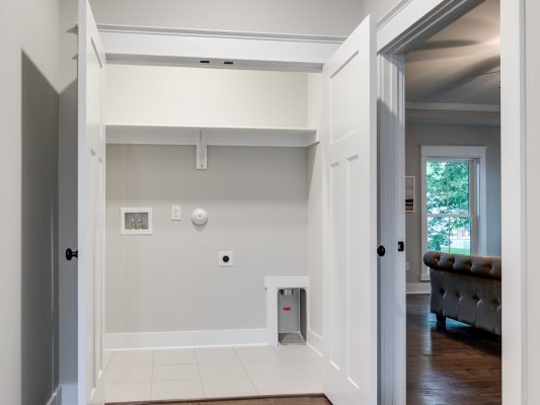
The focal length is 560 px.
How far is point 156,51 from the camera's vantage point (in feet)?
9.45

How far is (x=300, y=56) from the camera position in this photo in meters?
3.04

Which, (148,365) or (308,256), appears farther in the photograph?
(308,256)

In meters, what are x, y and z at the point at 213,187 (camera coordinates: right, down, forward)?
(-0.44, -0.11, 4.31)

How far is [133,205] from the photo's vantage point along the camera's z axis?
4.19 meters

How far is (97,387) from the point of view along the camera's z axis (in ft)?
8.41

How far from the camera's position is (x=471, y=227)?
25.4ft

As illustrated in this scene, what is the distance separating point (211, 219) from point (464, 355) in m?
2.12

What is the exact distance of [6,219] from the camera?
193 cm

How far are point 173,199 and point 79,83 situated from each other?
2211mm

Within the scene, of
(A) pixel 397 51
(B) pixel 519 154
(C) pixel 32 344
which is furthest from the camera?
(A) pixel 397 51

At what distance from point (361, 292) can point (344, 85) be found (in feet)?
3.26

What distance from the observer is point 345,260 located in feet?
8.82

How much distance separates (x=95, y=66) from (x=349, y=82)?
1.15m

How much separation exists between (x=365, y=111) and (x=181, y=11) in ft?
3.92

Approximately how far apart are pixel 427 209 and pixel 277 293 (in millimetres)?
3892

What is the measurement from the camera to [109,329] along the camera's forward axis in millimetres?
4116

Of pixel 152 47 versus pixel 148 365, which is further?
pixel 148 365

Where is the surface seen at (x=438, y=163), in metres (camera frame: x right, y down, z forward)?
(2.32, -0.54, 7.73)

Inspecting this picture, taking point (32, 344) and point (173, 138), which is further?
point (173, 138)

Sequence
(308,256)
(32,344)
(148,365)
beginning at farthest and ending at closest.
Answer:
(308,256)
(148,365)
(32,344)

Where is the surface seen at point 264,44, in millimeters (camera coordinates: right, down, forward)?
(-27, -848, 2992)

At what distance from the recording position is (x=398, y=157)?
2.76 meters
